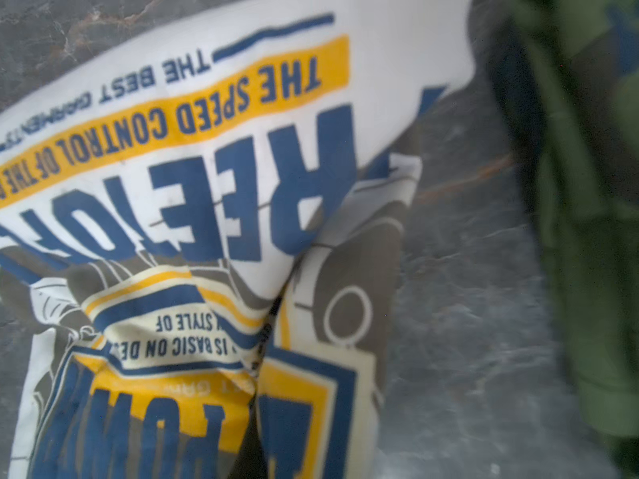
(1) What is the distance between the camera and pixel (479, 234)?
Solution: 14.6 centimeters.
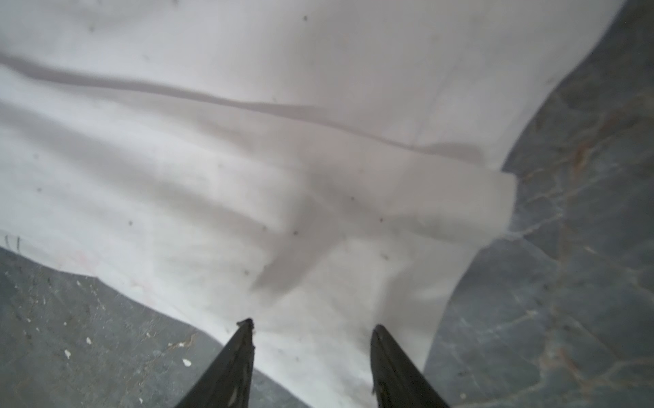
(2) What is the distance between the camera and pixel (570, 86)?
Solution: 7.2 centimeters.
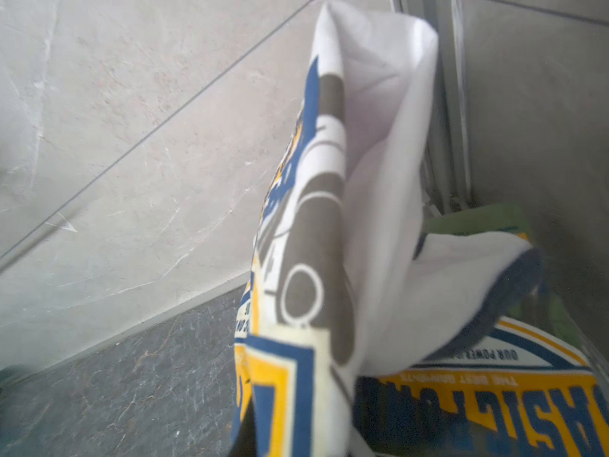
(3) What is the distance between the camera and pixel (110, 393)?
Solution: 40.9 centimeters.
